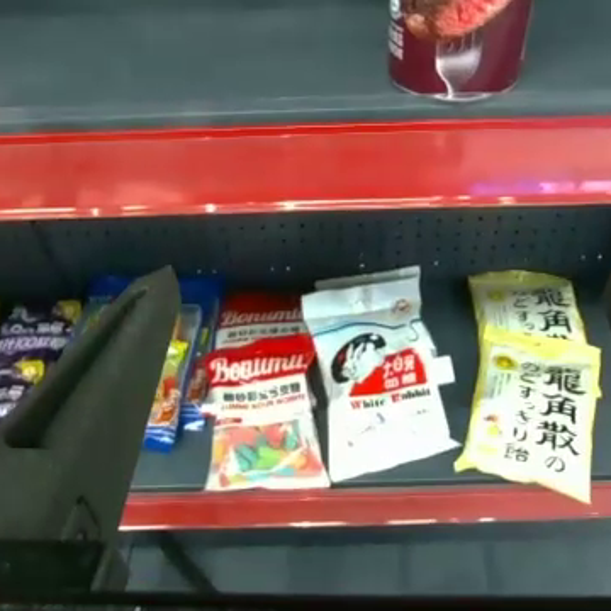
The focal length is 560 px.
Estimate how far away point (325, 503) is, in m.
0.57
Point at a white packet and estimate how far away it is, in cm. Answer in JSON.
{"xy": [382, 375], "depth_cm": 61.3}
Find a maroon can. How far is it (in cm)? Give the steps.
Pixel: (460, 43)
Opposite edges: (389, 50), (525, 50)
Span in pixels = 525 - 389 = 136 px
Real span ≈ 6.3 cm
Distance = focal length · real span / span in pixels = 560 · 6.3 / 136 = 25.9 cm
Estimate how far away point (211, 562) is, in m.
0.90
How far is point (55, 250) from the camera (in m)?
0.72
